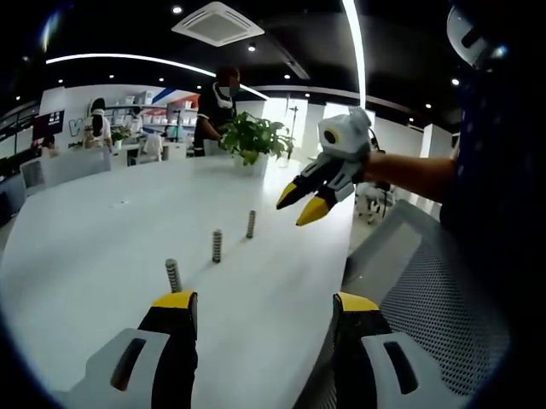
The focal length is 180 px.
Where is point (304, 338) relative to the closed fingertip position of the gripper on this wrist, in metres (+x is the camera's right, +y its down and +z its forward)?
(0.036, 0.094, 0.057)

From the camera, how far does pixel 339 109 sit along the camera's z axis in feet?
14.510

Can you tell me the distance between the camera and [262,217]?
0.473 m

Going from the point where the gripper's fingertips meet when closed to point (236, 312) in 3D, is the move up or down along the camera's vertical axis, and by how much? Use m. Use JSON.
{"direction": "down", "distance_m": 0.069}

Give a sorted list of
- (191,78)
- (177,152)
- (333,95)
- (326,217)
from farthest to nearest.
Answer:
(333,95) → (191,78) → (177,152) → (326,217)

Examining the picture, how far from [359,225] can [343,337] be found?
324.8cm

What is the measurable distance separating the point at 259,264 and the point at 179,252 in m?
0.143

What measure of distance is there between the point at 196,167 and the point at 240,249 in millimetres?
834

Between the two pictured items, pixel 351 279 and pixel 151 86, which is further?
pixel 151 86

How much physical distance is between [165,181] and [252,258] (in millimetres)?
560

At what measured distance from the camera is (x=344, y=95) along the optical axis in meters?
3.985

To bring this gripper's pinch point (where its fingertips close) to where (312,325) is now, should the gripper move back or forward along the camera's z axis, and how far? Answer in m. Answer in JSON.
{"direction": "forward", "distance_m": 0.078}

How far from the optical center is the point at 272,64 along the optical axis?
3.425 metres

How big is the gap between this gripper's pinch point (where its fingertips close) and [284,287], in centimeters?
15.0

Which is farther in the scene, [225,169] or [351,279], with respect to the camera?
[225,169]

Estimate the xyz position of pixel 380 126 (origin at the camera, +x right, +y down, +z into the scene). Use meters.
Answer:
(3.157, -2.440, 4.126)

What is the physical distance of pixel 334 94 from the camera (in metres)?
4.125

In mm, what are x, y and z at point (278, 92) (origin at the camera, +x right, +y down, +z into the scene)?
(241, -3866, 4993)

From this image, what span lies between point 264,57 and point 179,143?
2840 millimetres

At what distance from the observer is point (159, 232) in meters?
0.324

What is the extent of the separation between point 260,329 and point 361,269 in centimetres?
21.3

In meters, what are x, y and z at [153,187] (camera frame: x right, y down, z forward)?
(-0.435, -0.084, 0.566)

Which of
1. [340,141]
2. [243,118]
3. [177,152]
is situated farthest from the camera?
[177,152]

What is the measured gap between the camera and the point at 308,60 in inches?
118.64

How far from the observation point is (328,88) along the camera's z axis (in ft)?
13.051

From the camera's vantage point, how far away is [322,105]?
4625 mm

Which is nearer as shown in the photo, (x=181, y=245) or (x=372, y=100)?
(x=181, y=245)
